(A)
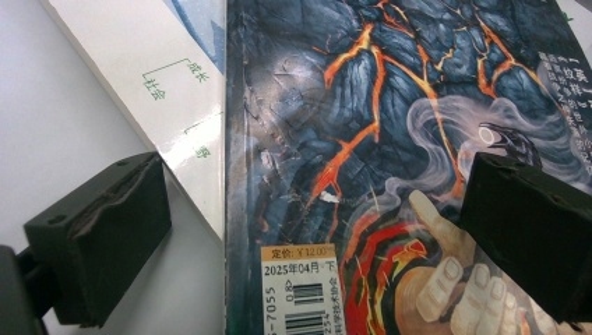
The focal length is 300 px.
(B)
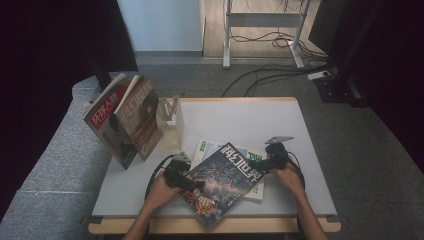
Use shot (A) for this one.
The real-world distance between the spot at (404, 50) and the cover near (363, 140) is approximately 0.049 m.
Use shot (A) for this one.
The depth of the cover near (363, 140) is 0.098 m.
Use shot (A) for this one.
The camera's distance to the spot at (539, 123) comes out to 0.125 m.
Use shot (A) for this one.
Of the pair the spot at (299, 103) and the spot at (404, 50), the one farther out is the spot at (404, 50).
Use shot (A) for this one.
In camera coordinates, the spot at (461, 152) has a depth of 0.103 m.
